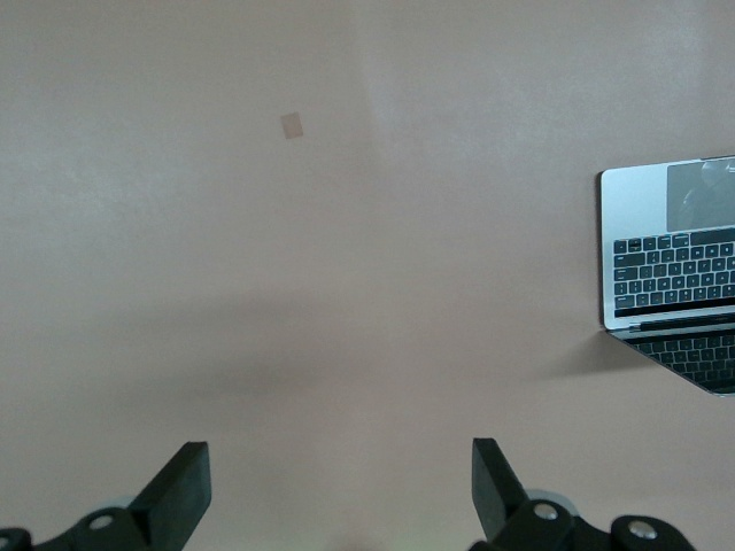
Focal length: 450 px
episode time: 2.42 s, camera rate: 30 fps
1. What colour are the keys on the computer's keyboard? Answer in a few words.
Black or dark grey
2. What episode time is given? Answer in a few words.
2.42 s
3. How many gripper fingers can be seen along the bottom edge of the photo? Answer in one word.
Two
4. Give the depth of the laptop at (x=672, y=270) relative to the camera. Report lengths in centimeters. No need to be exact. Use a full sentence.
Measured from the camera, the laptop at (x=672, y=270) is 58 cm away.
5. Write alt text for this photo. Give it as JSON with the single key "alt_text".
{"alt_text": "An open silver laptop, partly out of frame, on a plain pale surface, with two dark gripper fingers at the bottom edge."}
